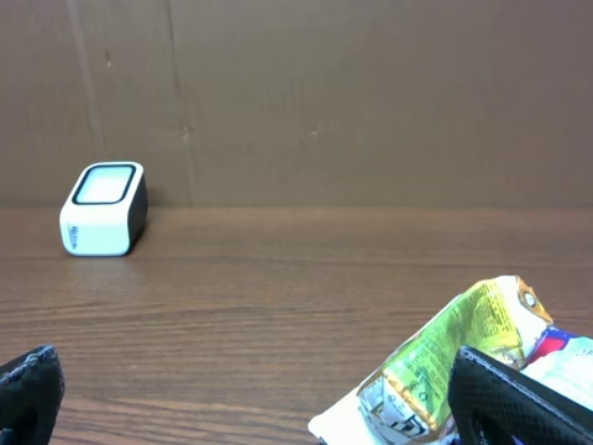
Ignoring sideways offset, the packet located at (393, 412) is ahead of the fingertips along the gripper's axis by 8.0 cm.
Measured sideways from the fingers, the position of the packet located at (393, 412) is 7.4 cm right.
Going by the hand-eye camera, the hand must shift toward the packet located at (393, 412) down.
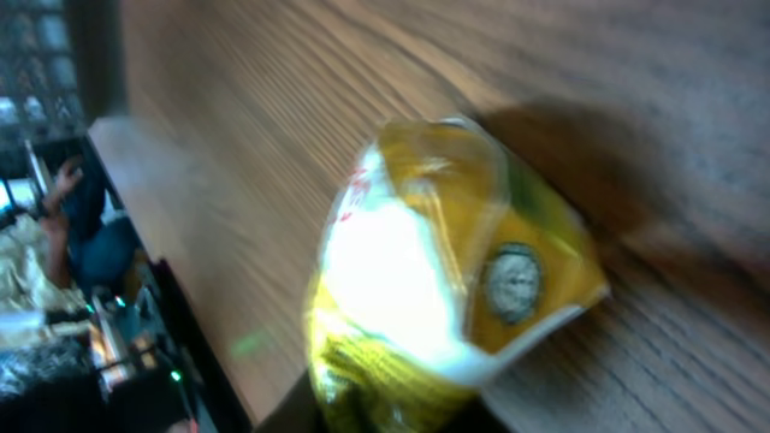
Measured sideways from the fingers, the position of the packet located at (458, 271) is 1.4 cm right.
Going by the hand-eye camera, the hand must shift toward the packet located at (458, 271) up.
